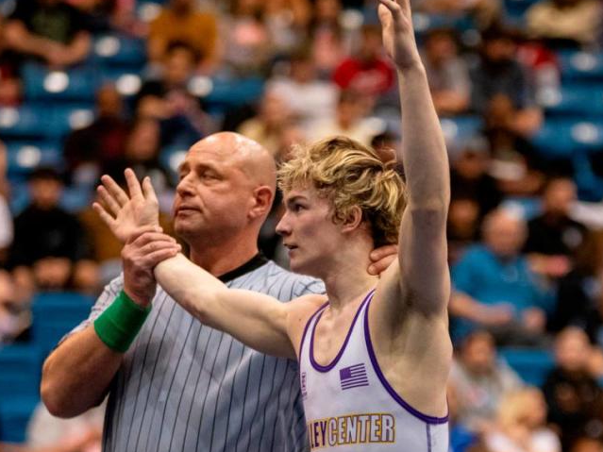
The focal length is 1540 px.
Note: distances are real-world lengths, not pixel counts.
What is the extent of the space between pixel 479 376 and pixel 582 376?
0.67 meters

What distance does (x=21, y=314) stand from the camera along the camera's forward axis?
1053 cm

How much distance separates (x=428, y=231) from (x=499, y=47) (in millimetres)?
10214

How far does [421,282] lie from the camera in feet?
12.3

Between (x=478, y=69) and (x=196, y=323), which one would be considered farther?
(x=478, y=69)

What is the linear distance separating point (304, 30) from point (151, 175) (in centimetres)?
344

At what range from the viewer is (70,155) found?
1192 centimetres

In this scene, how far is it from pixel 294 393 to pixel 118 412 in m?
0.56

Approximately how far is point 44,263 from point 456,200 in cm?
311

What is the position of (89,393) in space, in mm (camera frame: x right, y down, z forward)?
(-645, 511, 4673)

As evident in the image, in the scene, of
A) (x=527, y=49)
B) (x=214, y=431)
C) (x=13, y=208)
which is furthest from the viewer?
(x=527, y=49)

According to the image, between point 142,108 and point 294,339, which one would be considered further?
point 142,108

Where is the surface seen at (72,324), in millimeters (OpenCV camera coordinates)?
(-1543, 660, 10343)

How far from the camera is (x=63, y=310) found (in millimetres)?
10366

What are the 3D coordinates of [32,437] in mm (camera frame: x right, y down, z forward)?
(-1626, 1278, 9290)

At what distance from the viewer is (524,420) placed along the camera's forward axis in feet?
31.1

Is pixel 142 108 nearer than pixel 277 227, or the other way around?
pixel 277 227

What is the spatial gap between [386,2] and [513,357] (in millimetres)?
7201

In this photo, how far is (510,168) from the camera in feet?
41.5

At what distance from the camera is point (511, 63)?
13.7 meters

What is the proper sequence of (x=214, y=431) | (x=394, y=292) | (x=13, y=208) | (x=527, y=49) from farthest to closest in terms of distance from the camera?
1. (x=527, y=49)
2. (x=13, y=208)
3. (x=214, y=431)
4. (x=394, y=292)

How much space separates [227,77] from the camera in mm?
13796

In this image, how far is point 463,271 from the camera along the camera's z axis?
11.0m
